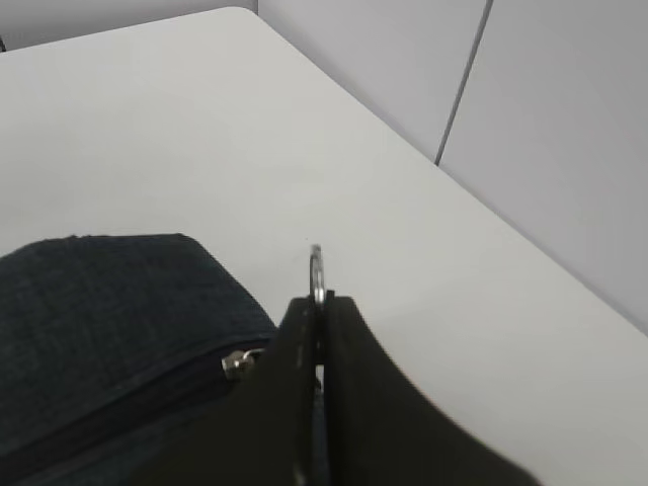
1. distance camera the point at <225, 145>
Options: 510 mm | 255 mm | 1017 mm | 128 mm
510 mm
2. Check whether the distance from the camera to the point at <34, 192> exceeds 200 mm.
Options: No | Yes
Yes
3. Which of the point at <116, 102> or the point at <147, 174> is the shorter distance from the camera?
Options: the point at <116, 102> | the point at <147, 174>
the point at <147, 174>
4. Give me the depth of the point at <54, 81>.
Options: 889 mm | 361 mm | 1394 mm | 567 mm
567 mm
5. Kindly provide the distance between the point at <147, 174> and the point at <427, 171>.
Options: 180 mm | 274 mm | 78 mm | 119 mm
274 mm
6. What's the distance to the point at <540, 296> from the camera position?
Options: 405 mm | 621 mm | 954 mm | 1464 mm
405 mm
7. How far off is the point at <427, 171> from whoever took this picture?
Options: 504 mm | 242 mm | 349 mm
504 mm
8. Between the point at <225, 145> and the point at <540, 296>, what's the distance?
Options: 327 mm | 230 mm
327 mm
